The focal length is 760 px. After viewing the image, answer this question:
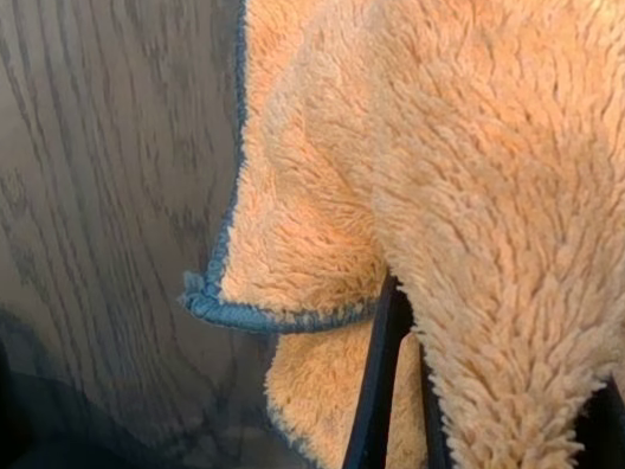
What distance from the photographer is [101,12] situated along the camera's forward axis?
43.4cm

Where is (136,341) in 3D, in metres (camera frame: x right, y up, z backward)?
(-0.113, -0.072, -0.512)

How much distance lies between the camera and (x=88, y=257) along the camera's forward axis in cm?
49.6

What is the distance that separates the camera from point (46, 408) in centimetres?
54.9

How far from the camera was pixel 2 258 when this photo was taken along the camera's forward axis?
1.670 feet

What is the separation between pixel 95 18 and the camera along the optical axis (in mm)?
435

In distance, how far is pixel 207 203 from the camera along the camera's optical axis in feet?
1.51

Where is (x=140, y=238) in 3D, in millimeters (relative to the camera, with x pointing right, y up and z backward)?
(-103, -4, -482)

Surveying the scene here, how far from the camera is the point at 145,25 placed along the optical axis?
431 mm

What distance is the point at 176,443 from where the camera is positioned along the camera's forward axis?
53.5cm

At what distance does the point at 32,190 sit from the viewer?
48.6cm

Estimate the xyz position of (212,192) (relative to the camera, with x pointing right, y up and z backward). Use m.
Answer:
(-0.056, 0.024, -0.458)

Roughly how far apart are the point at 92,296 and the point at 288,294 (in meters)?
0.40

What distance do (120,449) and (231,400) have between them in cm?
10.0
